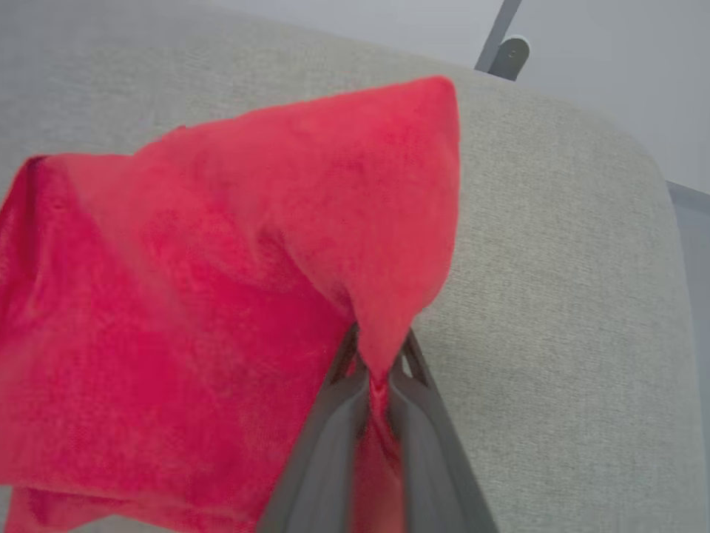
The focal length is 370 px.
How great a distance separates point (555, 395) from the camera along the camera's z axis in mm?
212

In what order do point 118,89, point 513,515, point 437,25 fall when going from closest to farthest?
point 513,515 < point 118,89 < point 437,25

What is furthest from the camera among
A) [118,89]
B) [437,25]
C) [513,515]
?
[437,25]

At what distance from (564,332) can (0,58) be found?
0.431 m

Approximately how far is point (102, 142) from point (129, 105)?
0.034 m

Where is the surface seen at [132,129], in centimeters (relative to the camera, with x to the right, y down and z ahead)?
(-14.4, -8.9, 24.1)

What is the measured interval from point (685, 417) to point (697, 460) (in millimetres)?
24

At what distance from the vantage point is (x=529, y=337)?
0.733 ft

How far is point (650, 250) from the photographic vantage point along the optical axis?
10.36 inches

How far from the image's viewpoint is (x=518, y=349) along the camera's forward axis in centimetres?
21.9

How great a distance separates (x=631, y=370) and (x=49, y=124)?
0.404 metres

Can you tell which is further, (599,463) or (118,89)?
(118,89)

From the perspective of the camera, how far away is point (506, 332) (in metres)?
0.223

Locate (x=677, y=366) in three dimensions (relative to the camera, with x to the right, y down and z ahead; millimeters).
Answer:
(213, 66, 226)

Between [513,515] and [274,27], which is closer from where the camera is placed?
[513,515]

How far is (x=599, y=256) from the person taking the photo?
0.255 m

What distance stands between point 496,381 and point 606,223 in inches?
6.33

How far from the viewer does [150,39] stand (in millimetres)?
283

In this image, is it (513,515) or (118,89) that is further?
(118,89)

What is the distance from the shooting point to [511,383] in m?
0.211

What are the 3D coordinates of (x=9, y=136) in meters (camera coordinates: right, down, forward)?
(-0.215, -0.081, 0.228)

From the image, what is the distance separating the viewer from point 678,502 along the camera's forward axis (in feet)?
0.634

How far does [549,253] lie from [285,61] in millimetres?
251
